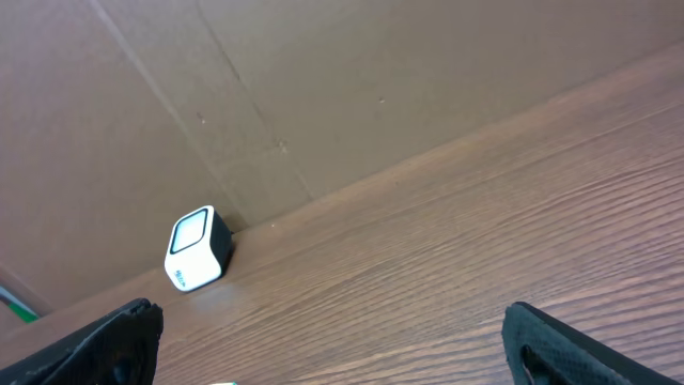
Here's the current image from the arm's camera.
From where the picture was taken, the point at (18, 326) is about 87.9 centimetres away.
A string stretched from the point at (390, 52) to the point at (231, 85) would measure 26.8 centimetres.
The depth of the point at (231, 85) is 58.2 centimetres.
The distance from the camera to the point at (558, 95) is 55.9 centimetres.
The point at (590, 122) lies at roughly 45.4 centimetres from the camera.
The actual distance between the point at (590, 122) and the point at (558, 95) is close to 12.5 centimetres.
